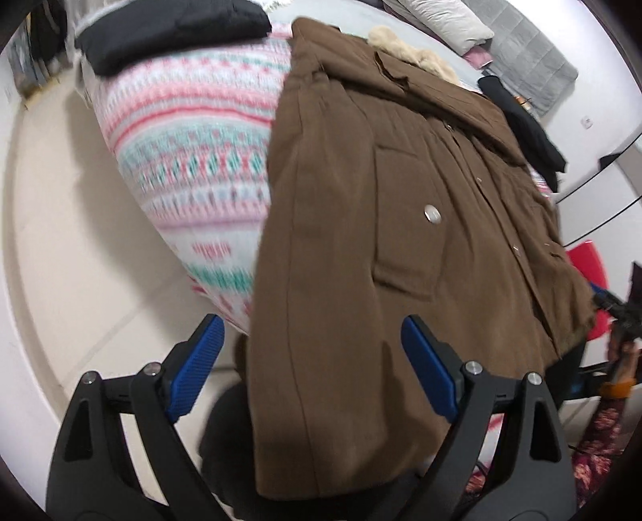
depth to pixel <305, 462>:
8.5 centimeters
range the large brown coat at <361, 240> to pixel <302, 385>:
9.6 centimeters
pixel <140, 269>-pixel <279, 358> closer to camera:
pixel <279, 358>
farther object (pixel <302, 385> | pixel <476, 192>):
pixel <476, 192>
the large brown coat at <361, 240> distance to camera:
15.7 centimeters
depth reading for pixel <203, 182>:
16.8 centimeters
